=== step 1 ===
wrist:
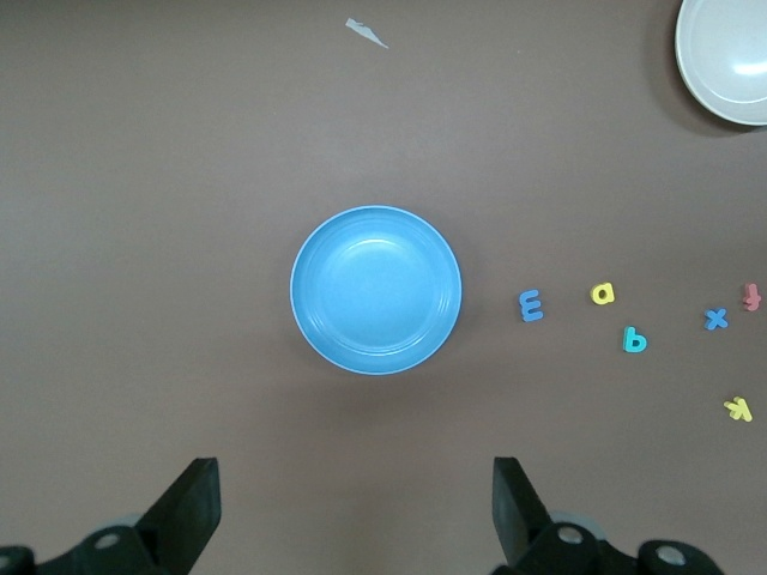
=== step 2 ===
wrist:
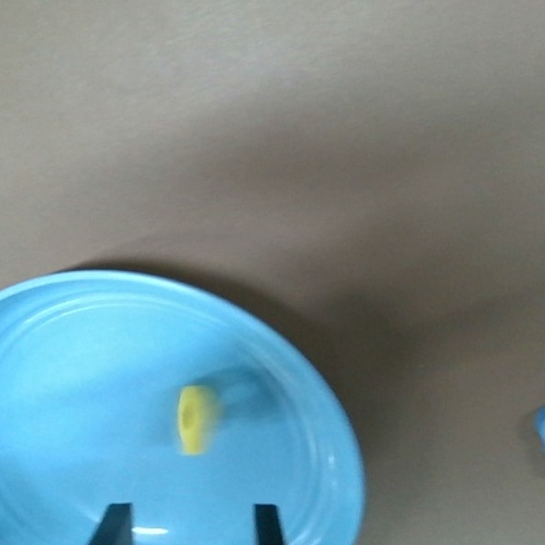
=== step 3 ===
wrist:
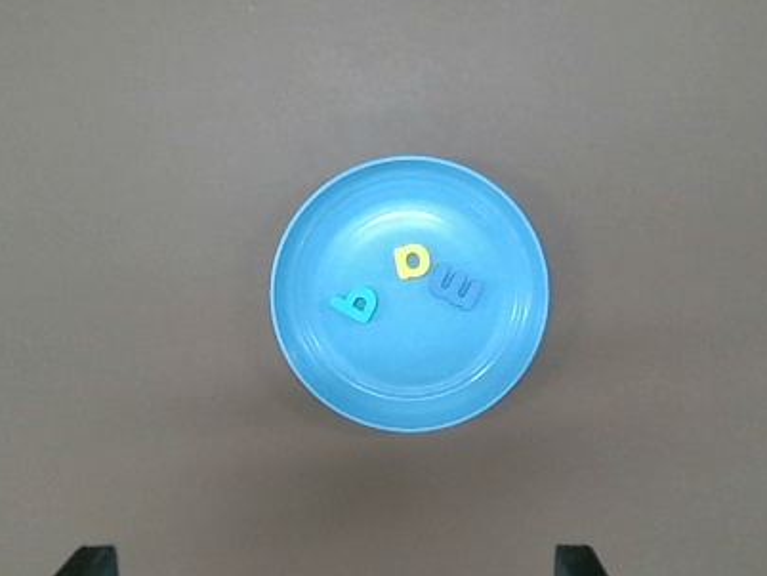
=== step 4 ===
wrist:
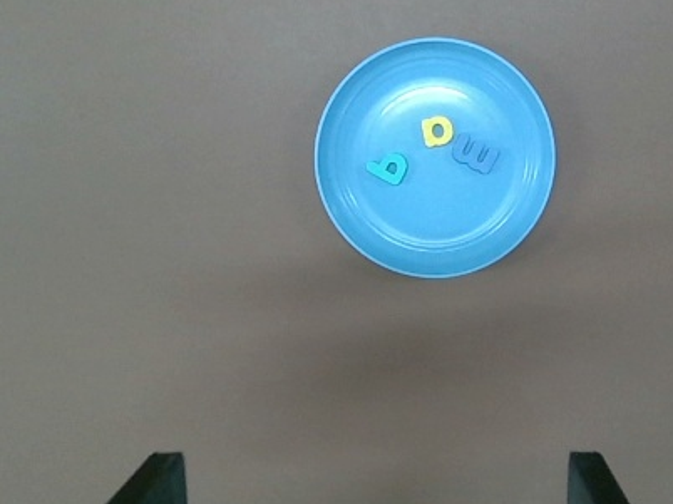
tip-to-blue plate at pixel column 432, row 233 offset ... 2.0 centimetres to the right; 1.7 centimetres up; 39.9 centimetres forward
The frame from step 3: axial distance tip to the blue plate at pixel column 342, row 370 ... 37.9 centimetres
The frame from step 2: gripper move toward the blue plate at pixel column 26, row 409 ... 8.0 centimetres to the left; 2.0 centimetres up; 8.1 centimetres forward
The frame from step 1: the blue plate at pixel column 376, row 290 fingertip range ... 39.4 centimetres
